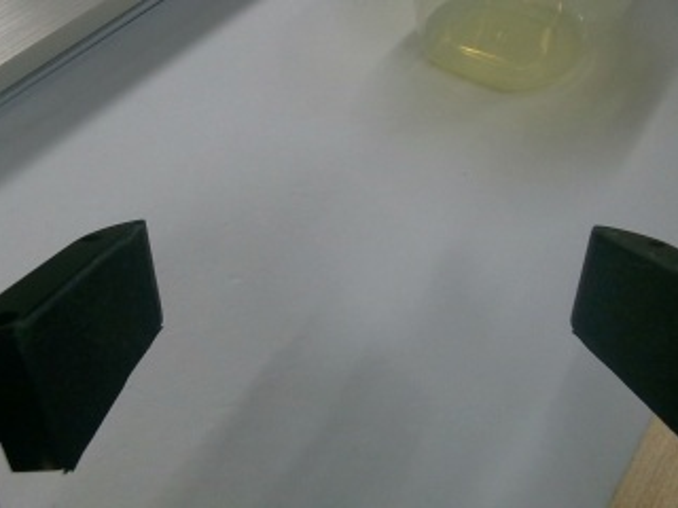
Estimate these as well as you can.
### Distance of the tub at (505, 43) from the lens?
208 mm

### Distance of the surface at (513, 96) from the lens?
193 mm

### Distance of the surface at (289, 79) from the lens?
202 mm

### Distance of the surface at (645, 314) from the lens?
62 mm

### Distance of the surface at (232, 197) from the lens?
170 mm

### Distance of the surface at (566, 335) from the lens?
140 mm

